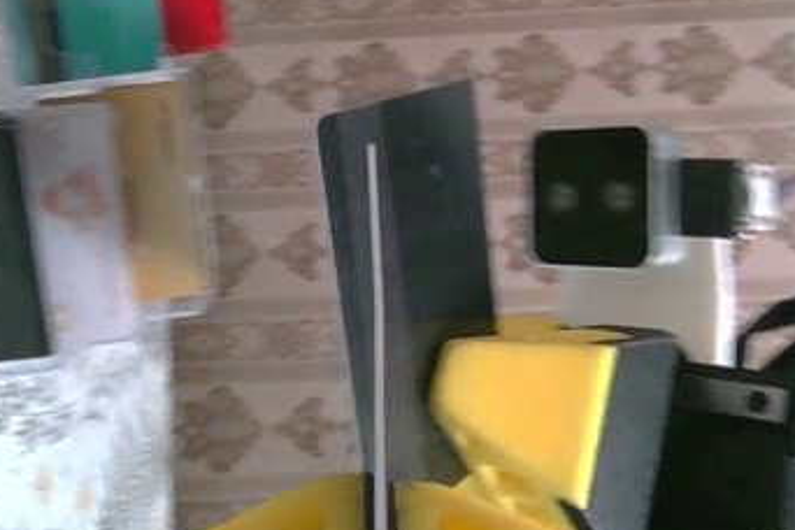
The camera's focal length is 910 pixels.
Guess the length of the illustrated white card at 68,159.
My estimate is 8.8 centimeters.
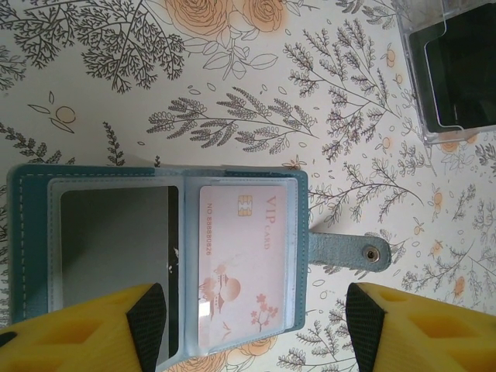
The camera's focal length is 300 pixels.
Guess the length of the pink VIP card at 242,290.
My estimate is 8.5 centimeters.
